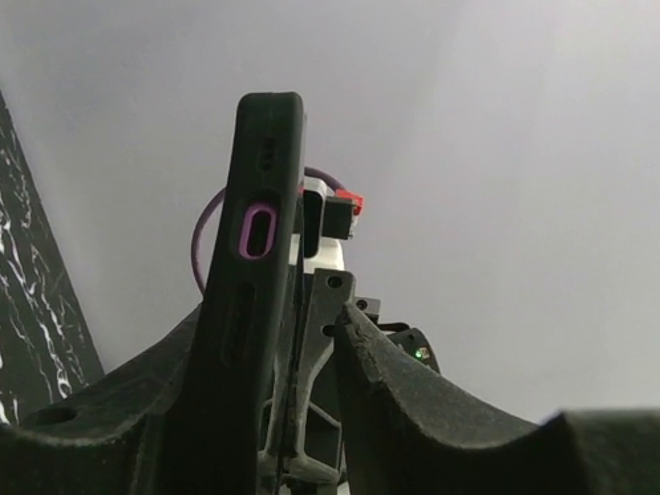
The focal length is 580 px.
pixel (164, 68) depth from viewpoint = 74.7 cm.
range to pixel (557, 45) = 75.3 cm.
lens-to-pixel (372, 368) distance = 9.7 cm.
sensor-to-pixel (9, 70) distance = 71.8 cm.
